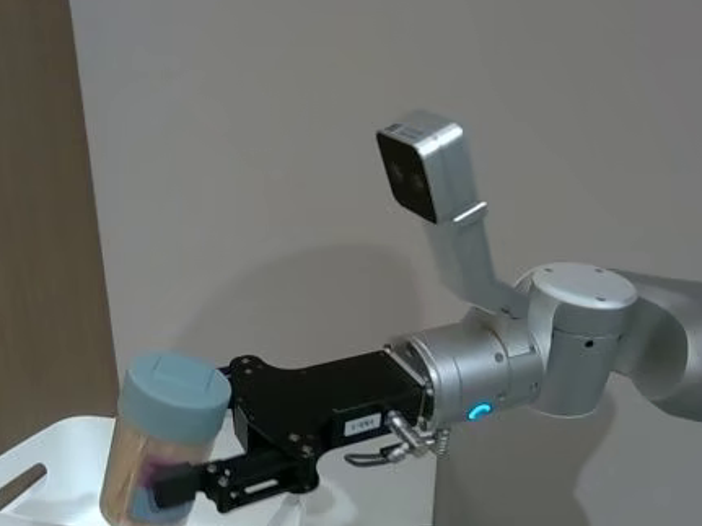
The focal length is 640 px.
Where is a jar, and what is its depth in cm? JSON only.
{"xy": [173, 404], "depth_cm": 28.7}
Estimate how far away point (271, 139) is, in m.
0.80
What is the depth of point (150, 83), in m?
0.83
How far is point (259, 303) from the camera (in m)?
0.88
